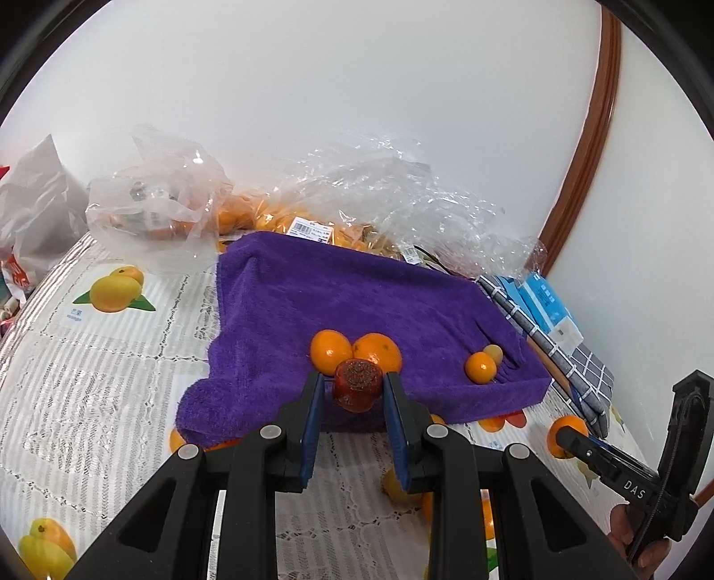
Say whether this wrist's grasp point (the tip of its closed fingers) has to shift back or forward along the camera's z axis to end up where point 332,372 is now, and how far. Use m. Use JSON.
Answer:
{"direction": "forward", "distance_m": 0.062}

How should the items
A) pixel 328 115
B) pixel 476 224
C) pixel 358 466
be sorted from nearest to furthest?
pixel 358 466
pixel 328 115
pixel 476 224

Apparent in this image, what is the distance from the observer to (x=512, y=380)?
0.278m

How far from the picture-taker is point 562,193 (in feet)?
1.814

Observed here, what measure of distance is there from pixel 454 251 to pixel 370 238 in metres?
0.191

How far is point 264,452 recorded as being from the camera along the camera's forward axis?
0.069m

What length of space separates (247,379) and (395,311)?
210 millimetres

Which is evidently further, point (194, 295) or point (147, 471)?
point (194, 295)

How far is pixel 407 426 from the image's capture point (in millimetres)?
80

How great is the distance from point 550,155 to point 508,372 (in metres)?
0.602

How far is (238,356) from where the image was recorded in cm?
15.2

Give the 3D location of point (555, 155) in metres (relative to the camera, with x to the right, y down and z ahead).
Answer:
(0.534, -0.404, 0.487)

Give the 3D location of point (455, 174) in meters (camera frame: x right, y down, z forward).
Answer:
(0.206, -0.271, 0.479)

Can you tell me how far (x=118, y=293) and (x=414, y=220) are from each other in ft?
1.452

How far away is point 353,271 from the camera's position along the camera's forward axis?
33.6 centimetres

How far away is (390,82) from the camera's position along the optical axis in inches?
13.52

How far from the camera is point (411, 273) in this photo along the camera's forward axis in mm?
369

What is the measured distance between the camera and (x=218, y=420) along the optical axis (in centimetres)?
11.8

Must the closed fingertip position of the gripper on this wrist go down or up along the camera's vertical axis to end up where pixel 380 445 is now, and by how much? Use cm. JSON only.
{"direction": "down", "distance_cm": 6.2}

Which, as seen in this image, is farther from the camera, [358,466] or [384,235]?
[384,235]

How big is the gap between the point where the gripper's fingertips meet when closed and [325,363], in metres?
0.063

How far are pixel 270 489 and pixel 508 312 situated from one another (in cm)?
40.2

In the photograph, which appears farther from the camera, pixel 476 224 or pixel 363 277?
pixel 476 224

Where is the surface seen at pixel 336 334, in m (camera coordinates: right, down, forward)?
(-0.012, 0.019, 0.203)

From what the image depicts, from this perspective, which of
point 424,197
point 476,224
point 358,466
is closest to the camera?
point 358,466

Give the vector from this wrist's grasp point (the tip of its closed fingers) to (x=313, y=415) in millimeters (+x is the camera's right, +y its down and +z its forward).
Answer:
(-13, 2, -41)

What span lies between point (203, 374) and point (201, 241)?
140 mm
